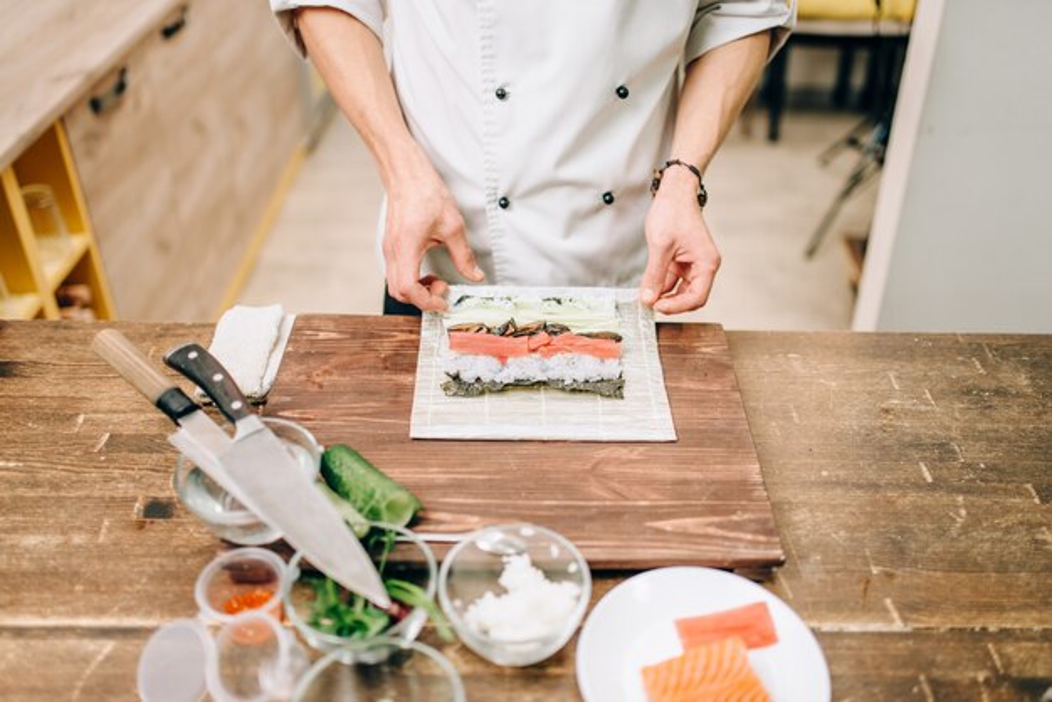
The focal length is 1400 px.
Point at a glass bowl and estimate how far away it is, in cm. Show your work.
Location: (515, 591)
Edges: (439, 591), (590, 593)
Size in pixels = sqrt((590 - 439)**2 + (593 - 591)**2) = 151 px
True size ~ 12.1 cm
Depth = focal length * true size / size in pixels = 1400 * 12.1 / 151 = 112.2 cm
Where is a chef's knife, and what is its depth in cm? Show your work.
Location: (279, 482)
Edges: (175, 348), (380, 607)
Size in pixels = sqrt((380 - 175)**2 + (607 - 348)**2) = 330 px
True size ~ 26.7 cm
Depth = focal length * true size / size in pixels = 1400 * 26.7 / 330 = 113.3 cm
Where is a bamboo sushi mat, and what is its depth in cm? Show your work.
Location: (545, 400)
Edges: (414, 393), (662, 383)
Size in pixels = sqrt((662 - 414)**2 + (393 - 383)**2) = 248 px
True size ~ 23.2 cm
Depth = focal length * true size / size in pixels = 1400 * 23.2 / 248 = 131.0 cm
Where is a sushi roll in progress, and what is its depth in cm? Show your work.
Location: (533, 345)
Edges: (444, 345), (620, 346)
Size in pixels = sqrt((620 - 444)**2 + (346 - 345)**2) = 176 px
True size ~ 16.9 cm
Depth = focal length * true size / size in pixels = 1400 * 16.9 / 176 = 134.4 cm
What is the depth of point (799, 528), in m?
1.223
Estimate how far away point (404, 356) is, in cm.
138.1
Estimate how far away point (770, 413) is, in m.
1.357
